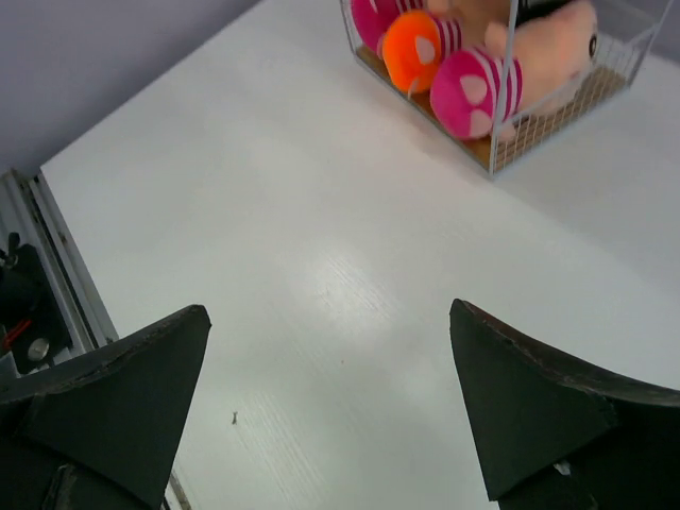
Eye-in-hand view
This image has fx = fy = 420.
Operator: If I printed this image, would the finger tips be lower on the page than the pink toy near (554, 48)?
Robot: Yes.
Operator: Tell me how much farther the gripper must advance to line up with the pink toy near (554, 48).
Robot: 0.318 m.
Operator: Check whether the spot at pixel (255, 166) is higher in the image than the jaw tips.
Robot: Yes.
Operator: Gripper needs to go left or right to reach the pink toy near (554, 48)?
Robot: Right.
